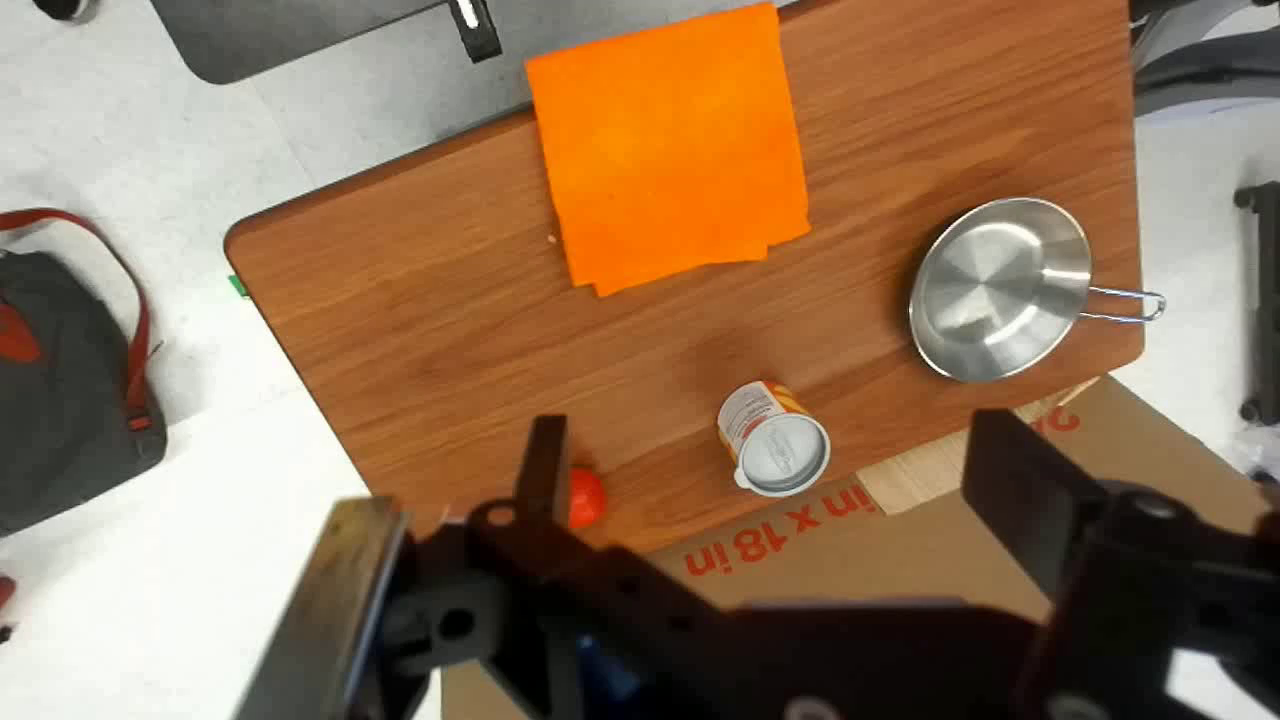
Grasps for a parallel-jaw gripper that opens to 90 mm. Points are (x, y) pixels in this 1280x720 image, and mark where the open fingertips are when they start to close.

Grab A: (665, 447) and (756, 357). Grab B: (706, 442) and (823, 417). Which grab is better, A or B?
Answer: B

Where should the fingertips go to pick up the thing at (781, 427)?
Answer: [[715, 467], [817, 399]]

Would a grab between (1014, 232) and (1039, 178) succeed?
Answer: Yes

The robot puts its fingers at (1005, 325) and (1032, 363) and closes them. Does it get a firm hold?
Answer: Yes

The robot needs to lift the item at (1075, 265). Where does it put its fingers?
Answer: [[1025, 232], [1053, 188]]

